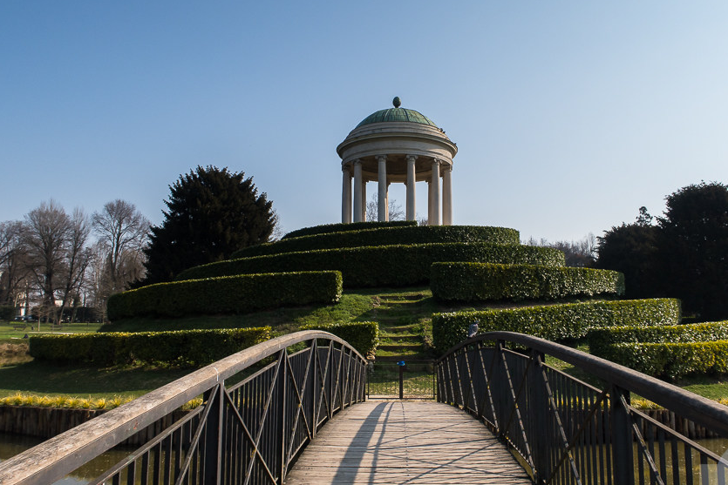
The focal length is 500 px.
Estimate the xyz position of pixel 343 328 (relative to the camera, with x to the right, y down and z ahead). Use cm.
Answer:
(-57, 241, 1413)

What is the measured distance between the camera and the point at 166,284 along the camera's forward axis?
20672 millimetres

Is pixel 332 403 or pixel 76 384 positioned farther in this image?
pixel 76 384

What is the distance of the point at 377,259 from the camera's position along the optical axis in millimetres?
20636

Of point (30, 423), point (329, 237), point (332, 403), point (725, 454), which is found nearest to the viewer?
point (725, 454)

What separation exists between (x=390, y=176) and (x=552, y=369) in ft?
115

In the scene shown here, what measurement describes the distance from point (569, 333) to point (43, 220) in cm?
5398

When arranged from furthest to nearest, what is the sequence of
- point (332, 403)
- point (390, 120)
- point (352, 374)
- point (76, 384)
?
point (390, 120), point (76, 384), point (352, 374), point (332, 403)

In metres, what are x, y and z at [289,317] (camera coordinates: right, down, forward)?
(-2.56, 2.58, 17.50)

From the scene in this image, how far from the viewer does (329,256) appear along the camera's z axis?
69.5ft

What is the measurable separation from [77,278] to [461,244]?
4654 cm

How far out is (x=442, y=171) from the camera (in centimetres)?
3410

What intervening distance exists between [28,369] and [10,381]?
1347 millimetres

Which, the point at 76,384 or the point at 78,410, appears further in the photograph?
the point at 76,384

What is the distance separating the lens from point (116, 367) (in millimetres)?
15456

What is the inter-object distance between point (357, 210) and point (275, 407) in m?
29.7

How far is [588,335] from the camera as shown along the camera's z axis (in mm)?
13909

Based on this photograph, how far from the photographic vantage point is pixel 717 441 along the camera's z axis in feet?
28.8

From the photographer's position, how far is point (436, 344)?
14.2 m

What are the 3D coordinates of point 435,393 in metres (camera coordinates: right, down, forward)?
(1.67, 3.52, 11.68)

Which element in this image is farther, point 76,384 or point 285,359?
point 76,384

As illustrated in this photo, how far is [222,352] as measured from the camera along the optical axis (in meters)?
14.2

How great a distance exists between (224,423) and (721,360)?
14857 millimetres
